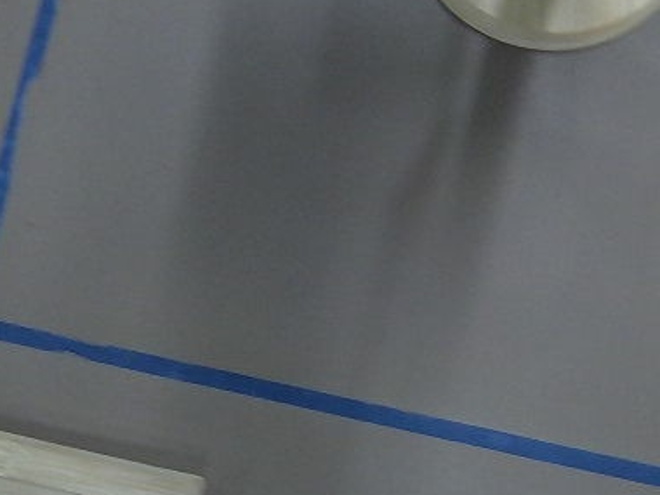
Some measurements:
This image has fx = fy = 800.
Q1. Tell me the distance from the viewpoint to the point at column 433, row 266.
A1. 40.8 cm.

Q2. Depth estimate for the point at column 249, row 386, please.
A2. It's roughly 40.6 cm from the lens.

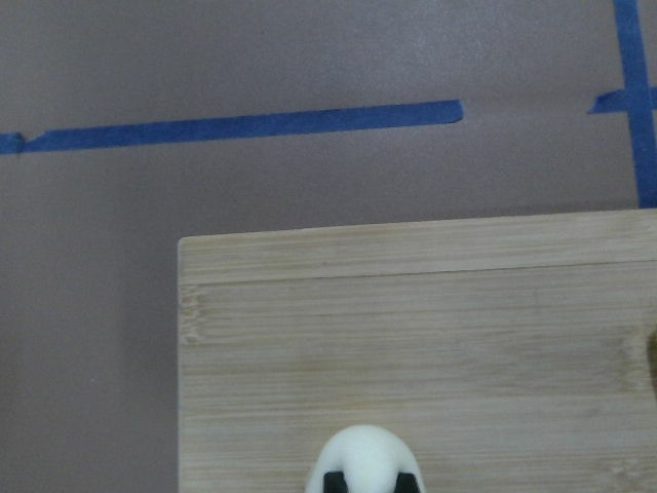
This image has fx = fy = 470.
Q3. Tell me the distance from the viewpoint to the point at column 638, row 191.
A3. 19.1 cm.

Q4. Depth estimate for the point at column 319, row 157, please.
A4. It's roughly 20.3 cm from the lens.

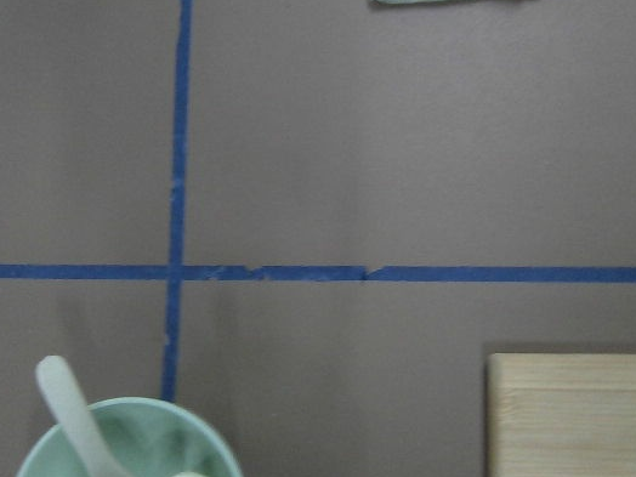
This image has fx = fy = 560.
Q5. Tell me the distance from the viewpoint to the point at column 461, row 83.
A5. 38.6 cm.

Q6. Depth estimate for the point at column 242, row 141, please.
A6. It's roughly 38.9 cm from the lens.

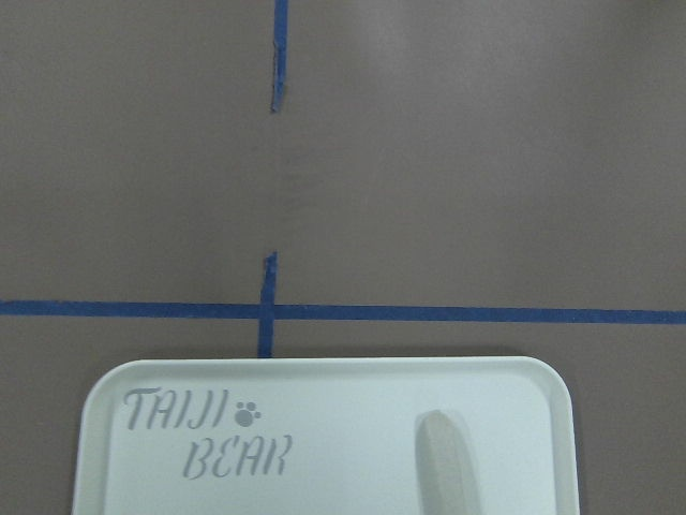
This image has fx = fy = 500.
Q7. Tell me the distance from the viewpoint to the point at column 554, row 223.
A7. 36.6 cm.

Q8. Depth estimate for the point at column 640, row 264, please.
A8. It's roughly 36.6 cm from the lens.

